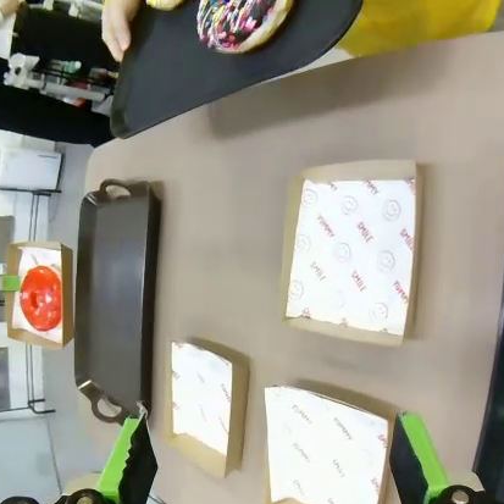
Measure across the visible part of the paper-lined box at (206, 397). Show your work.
Real span ≈ 15.6 cm
Endpoints: (200, 466), (211, 343)
Span in pixels = sqrt((211 - 200)^2 + (466 - 343)^2) = 123 px
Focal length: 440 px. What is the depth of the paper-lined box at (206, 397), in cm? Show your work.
Depth = focal length * real span / span in pixels = 440 * 15.6 / 123 = 55.8 cm
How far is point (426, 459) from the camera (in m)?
0.105
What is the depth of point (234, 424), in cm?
49.1
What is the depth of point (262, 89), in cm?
47.6
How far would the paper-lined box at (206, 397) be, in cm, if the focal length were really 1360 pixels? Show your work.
Depth = focal length * real span / span in pixels = 1360 * 15.6 / 123 = 172.5 cm
